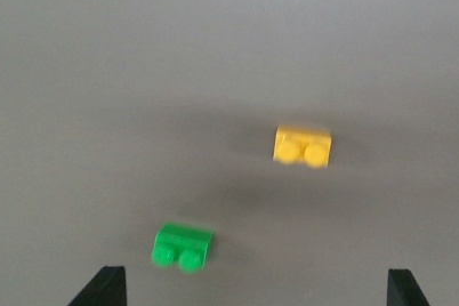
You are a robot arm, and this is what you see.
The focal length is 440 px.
Which way should I jog the tool to line it up with the green brick, left or right?
A) right
B) left
B)
Measure the sideways offset of the small orange-yellow plastic two-stud block from the jaws.
A) 1.0 in left
B) 1.0 in right
B)
Tell me how much farther the gripper must advance to line up with the green brick.
A) 14.0 in
B) 21.8 in
A)
